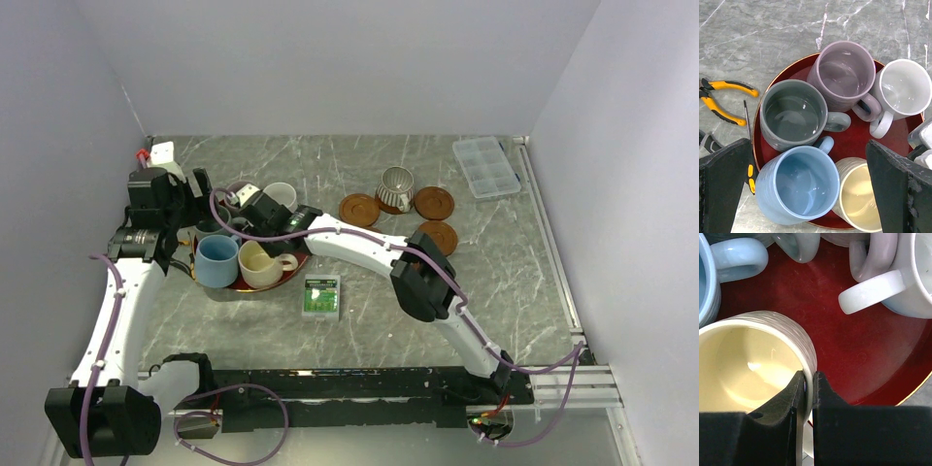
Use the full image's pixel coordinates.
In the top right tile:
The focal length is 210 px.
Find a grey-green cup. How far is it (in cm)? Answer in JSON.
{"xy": [792, 114], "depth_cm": 36.3}
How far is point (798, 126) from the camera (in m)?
0.362
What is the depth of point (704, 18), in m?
0.378
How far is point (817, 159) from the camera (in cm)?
30.4
